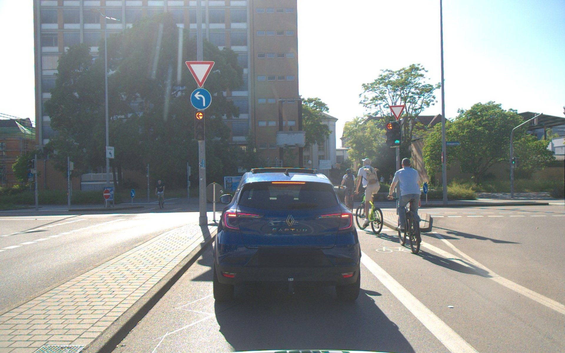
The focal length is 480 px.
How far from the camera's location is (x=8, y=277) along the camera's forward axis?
24.6 feet

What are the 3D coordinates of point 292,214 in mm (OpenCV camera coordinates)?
(56, 432, 5336)

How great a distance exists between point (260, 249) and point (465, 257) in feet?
17.5

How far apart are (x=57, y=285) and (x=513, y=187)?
38.4 meters

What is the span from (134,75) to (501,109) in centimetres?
3597

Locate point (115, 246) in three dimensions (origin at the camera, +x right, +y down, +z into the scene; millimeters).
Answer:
(-3822, 1541, 10565)

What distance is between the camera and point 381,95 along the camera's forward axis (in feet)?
239

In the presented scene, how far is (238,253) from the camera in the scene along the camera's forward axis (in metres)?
5.28

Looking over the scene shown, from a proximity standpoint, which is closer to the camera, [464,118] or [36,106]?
[464,118]

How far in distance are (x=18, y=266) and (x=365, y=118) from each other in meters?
64.0

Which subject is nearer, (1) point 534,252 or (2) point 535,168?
(1) point 534,252

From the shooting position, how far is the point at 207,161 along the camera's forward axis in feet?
173

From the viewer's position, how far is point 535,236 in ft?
39.5

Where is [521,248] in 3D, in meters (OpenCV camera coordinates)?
(4.97, 1.51, 10.07)

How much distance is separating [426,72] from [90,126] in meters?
46.4

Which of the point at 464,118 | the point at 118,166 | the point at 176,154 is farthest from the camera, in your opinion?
the point at 118,166

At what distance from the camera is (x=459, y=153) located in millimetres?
47618

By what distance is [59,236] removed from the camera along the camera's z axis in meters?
13.3

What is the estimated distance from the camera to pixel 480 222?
49.6ft

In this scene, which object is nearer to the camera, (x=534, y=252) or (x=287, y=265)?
(x=287, y=265)

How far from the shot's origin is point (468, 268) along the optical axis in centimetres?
798

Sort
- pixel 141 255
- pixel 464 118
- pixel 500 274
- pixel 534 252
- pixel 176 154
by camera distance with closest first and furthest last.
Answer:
1. pixel 500 274
2. pixel 141 255
3. pixel 534 252
4. pixel 464 118
5. pixel 176 154

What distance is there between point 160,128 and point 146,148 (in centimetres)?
257
